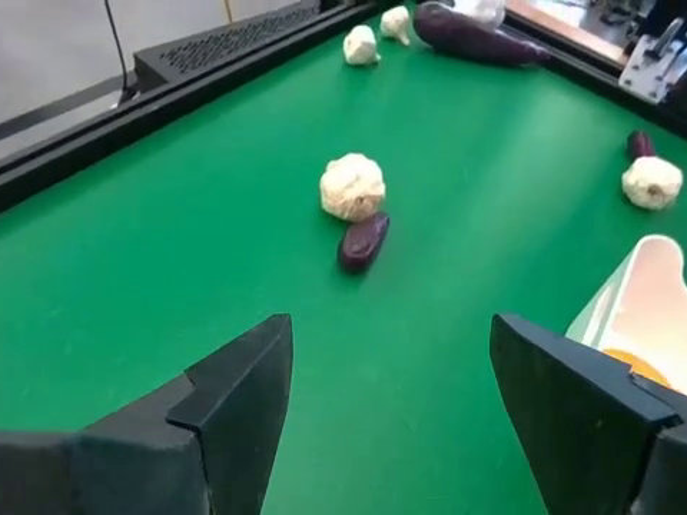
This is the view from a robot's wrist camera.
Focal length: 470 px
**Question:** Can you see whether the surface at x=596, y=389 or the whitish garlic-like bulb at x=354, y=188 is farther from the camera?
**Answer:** The whitish garlic-like bulb at x=354, y=188 is the more distant one.

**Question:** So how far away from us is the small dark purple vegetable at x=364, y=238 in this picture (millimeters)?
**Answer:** Maybe 302 millimeters.

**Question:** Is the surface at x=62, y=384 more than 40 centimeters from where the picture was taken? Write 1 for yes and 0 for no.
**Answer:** 0

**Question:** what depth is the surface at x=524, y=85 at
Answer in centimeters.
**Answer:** It's 51.7 centimeters away.

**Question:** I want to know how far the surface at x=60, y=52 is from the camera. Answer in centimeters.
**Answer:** Maybe 180.7 centimeters.

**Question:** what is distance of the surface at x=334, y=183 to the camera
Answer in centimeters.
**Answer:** The camera is 31.3 centimeters from the surface at x=334, y=183.

